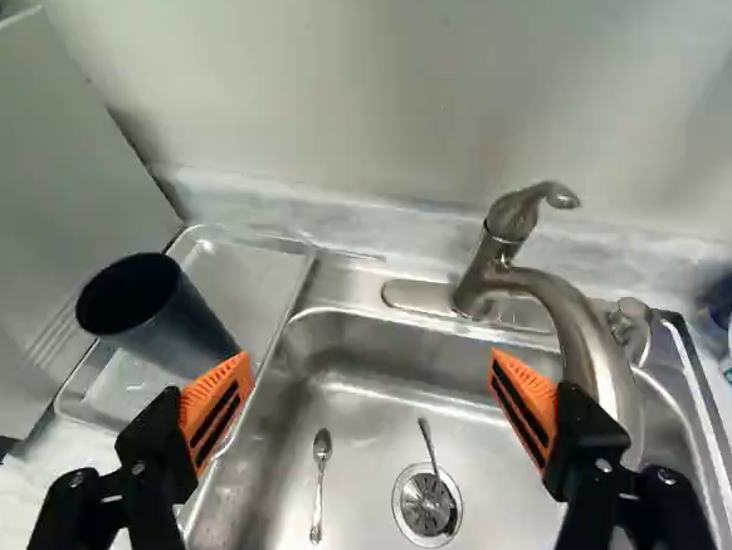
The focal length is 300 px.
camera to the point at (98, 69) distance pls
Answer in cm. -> 39.8cm
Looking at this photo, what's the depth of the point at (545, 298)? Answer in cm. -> 23.2cm
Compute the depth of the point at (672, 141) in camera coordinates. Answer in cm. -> 31.8cm
